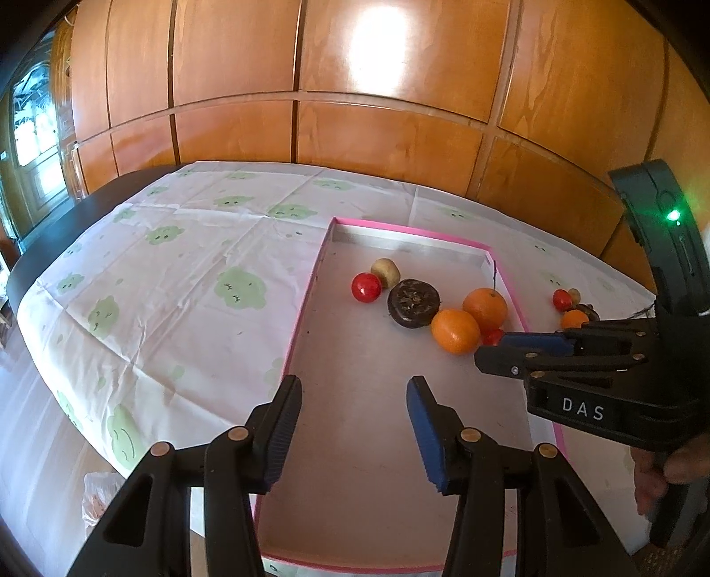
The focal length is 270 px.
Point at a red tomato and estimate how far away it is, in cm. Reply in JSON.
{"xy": [366, 287], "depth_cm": 22.3}
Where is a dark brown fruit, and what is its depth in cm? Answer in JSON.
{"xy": [412, 301], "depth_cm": 21.2}
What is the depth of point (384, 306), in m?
0.238
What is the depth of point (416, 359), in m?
0.202
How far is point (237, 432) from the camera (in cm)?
7.4
